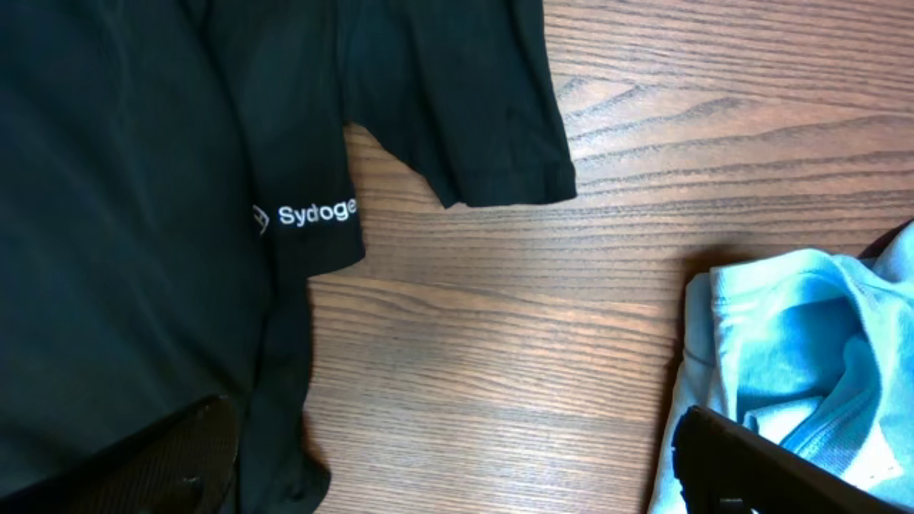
How big is the sideways gap from the hand to the light blue T-shirt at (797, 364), and which way, in inches? Tell me briefly.
Answer:
About 7.3 inches to the right, I think.
How far should I advance the hand so its fingertips are level with the light blue T-shirt, in inches? Tell me briefly.
Answer:
5.0 inches ahead.
